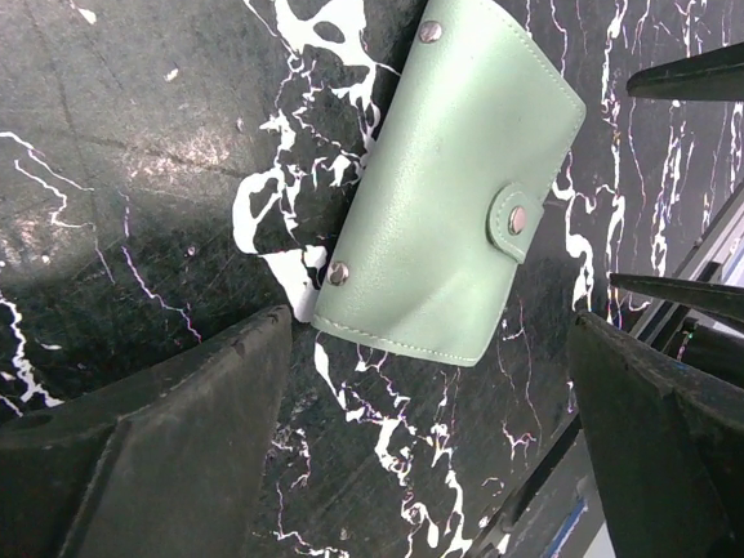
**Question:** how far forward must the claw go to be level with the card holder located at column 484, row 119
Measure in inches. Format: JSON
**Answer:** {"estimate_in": 2.2}

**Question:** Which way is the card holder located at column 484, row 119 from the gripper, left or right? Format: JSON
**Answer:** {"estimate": "right"}

